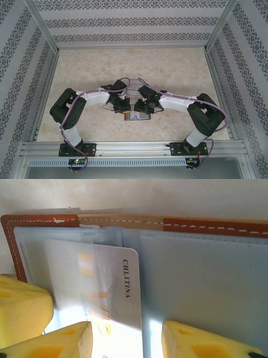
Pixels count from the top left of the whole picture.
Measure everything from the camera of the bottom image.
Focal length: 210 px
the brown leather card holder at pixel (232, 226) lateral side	Right
